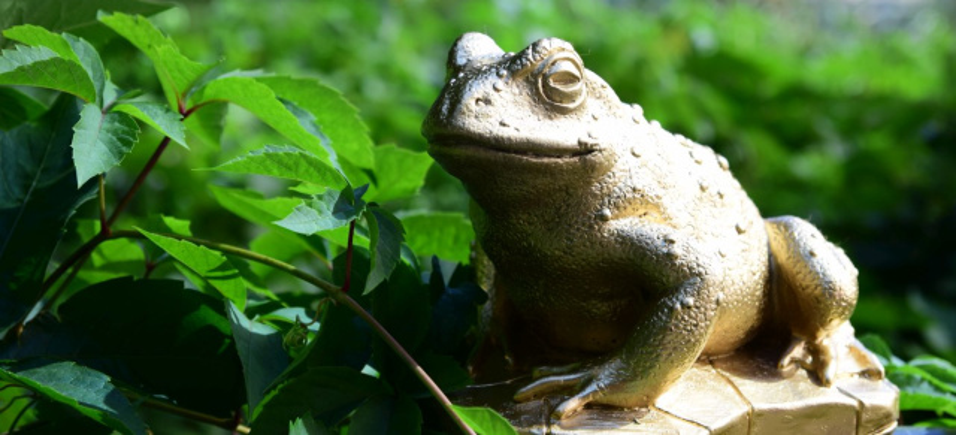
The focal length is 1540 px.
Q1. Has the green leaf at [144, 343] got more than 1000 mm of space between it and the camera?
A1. no

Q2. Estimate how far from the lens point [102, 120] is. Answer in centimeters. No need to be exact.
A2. 68 cm

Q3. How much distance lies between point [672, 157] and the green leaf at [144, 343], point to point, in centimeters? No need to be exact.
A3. 28 cm

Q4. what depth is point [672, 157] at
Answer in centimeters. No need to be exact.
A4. 79 cm

